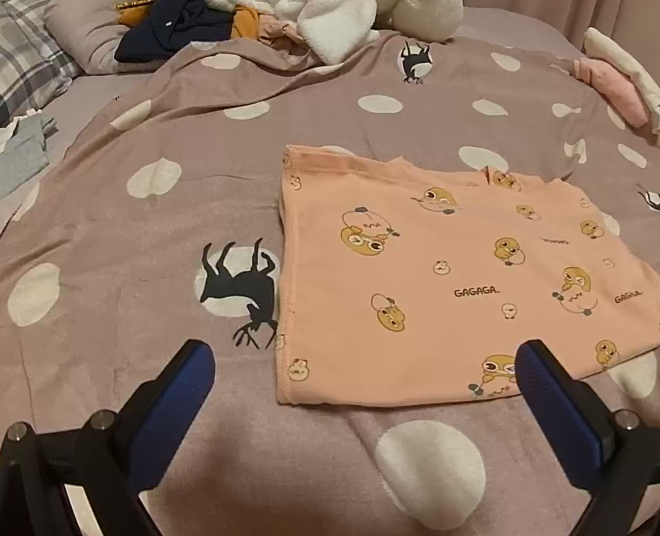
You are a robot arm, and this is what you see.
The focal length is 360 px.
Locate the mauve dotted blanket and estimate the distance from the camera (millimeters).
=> (134,268), 265 millimeters
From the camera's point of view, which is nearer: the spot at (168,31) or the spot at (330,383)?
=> The spot at (330,383)
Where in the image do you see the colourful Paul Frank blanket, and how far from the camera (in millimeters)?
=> I don't see the colourful Paul Frank blanket anywhere in the frame.
